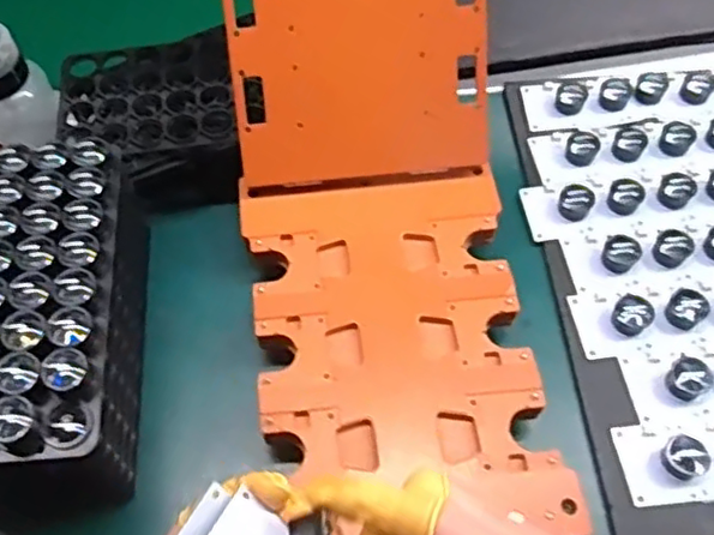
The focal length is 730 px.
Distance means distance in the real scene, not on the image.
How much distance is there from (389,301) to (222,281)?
0.120 metres

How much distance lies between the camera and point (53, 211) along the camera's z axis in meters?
0.399

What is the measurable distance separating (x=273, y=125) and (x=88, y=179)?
4.84 inches

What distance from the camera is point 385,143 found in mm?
479

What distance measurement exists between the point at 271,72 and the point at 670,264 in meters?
0.283

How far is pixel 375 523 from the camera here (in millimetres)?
263

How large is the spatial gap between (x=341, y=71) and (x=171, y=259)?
17.0 centimetres

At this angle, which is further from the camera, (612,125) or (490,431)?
(612,125)

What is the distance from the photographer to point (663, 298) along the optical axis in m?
0.482

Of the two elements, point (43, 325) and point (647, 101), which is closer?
point (43, 325)

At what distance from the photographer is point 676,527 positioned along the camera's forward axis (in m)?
0.415

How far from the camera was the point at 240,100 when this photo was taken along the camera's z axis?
45.8 cm

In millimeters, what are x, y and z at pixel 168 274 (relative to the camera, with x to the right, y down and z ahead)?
(-130, 4, 489)

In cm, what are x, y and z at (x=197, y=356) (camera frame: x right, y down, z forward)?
(-10.6, 5.8, 47.3)

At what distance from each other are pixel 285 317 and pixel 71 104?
0.217 m

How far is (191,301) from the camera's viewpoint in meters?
0.485

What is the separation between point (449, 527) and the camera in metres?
0.253

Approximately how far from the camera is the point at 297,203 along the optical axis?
1.592ft

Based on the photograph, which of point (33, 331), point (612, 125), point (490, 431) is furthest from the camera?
point (612, 125)

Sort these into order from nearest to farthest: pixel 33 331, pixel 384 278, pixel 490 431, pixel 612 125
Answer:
pixel 33 331
pixel 490 431
pixel 384 278
pixel 612 125

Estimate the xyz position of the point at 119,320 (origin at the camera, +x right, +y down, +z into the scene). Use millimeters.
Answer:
(-142, 31, 424)

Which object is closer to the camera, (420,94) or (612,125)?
(420,94)

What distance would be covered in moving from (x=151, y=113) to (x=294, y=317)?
0.175m
